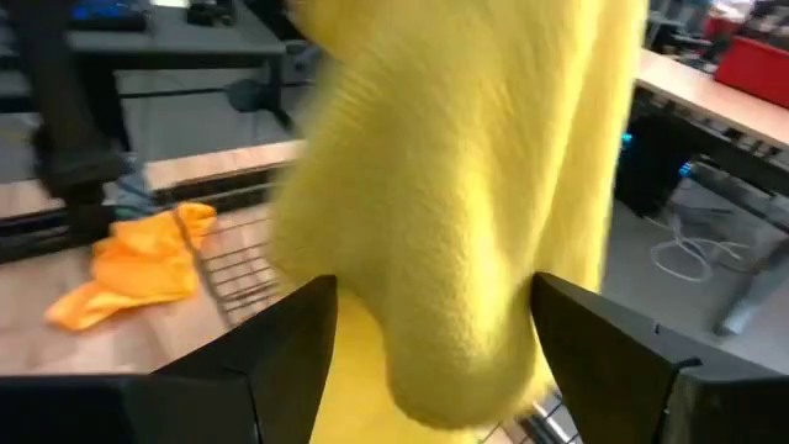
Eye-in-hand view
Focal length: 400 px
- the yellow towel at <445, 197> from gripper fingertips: 0.029 m
